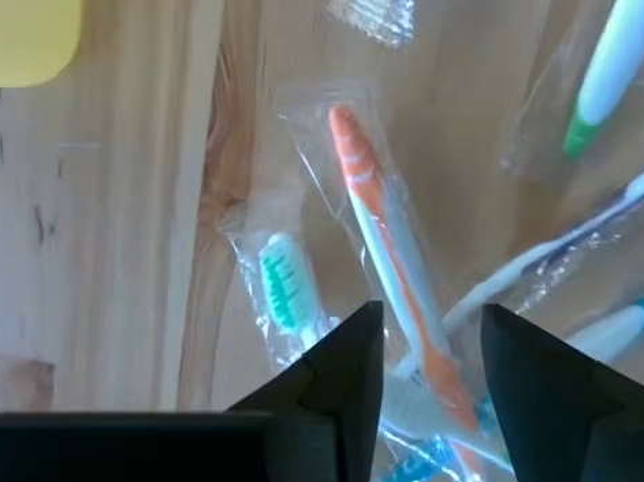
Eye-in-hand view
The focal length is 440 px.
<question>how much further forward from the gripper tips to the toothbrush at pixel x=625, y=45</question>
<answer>4.6 cm.</answer>
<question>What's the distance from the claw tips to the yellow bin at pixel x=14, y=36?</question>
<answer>14.7 cm.</answer>
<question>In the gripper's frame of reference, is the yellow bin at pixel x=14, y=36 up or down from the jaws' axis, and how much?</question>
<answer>Up 7.0 cm.</answer>
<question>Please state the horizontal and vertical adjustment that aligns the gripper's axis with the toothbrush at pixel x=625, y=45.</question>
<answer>Right 5.9 cm, then up 6.8 cm.</answer>
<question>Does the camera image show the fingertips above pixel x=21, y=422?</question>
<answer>Yes.</answer>
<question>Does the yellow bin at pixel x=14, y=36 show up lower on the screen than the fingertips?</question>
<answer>No.</answer>
